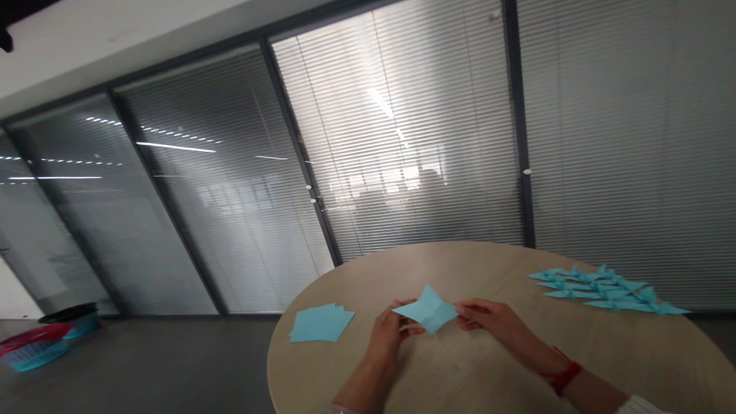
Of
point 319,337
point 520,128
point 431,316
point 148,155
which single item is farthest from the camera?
point 148,155

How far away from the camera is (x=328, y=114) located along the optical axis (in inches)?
46.69

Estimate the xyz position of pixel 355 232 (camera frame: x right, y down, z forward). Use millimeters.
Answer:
(-76, 214, 1384)

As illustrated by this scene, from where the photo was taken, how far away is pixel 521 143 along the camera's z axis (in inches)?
39.10

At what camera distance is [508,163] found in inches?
41.68

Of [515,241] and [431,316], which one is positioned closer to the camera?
[431,316]

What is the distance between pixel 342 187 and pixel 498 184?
2.760ft

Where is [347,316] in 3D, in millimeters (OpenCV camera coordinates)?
(-50, 356, 523)

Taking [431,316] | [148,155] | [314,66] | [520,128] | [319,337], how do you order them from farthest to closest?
[148,155]
[314,66]
[520,128]
[319,337]
[431,316]

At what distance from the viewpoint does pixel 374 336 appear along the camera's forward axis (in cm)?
33.8

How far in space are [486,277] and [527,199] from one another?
69.8 centimetres

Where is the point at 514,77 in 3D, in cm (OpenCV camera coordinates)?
(62.6, -73.0, 93.0)

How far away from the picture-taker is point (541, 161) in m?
1.016

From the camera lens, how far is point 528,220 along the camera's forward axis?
1.065 m

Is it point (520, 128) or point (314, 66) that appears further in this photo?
point (314, 66)

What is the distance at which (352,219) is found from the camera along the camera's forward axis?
4.541 ft

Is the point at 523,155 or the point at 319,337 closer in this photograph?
the point at 319,337

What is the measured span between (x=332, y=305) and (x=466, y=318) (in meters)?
0.367

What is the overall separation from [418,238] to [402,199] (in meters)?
0.328

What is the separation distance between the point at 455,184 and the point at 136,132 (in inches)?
80.94

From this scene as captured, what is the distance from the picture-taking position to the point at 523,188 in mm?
1049

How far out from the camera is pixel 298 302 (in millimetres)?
637

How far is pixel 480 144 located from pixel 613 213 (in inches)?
31.03
